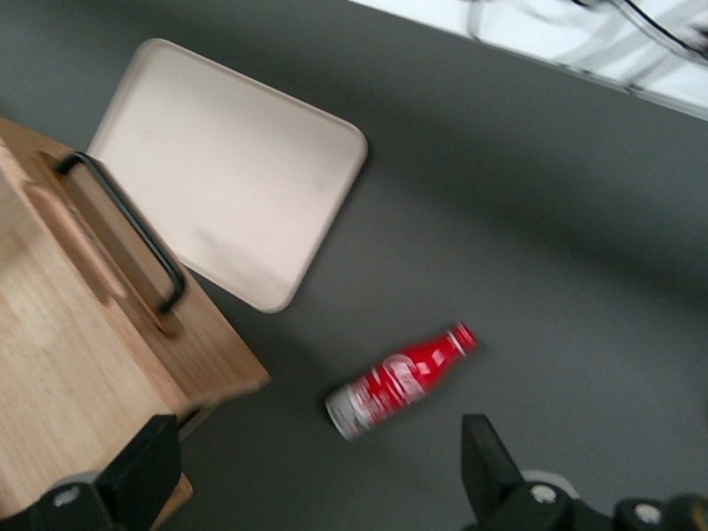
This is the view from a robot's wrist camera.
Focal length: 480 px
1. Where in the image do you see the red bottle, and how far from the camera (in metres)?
x=401, y=382, 0.544 m
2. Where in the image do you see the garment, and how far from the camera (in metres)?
I can't find the garment in this picture.
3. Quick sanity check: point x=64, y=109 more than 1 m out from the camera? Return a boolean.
False
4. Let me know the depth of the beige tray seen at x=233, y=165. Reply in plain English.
It's 0.644 m away.
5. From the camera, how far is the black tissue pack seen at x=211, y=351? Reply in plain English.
I don't see any black tissue pack in this image.
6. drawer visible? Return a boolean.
True
